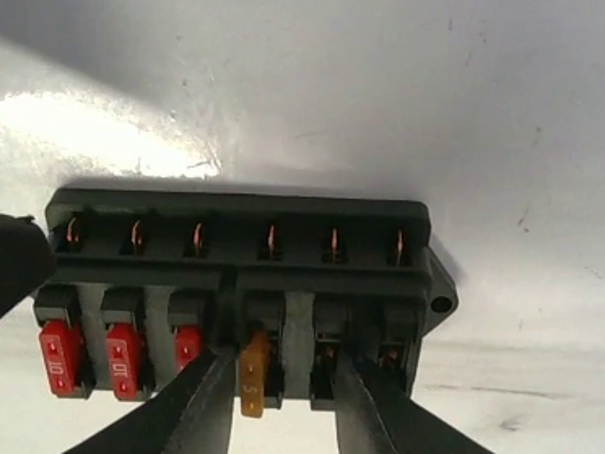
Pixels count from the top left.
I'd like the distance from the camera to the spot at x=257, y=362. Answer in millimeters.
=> Roughly 150 mm.
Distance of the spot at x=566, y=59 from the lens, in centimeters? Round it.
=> Roughly 14 cm.
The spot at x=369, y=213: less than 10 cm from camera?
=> No.
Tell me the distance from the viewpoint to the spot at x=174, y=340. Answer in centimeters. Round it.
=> Roughly 15 cm.
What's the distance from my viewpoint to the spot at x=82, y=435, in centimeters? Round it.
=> Roughly 22 cm.
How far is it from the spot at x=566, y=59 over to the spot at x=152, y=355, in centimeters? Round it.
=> Roughly 12 cm.
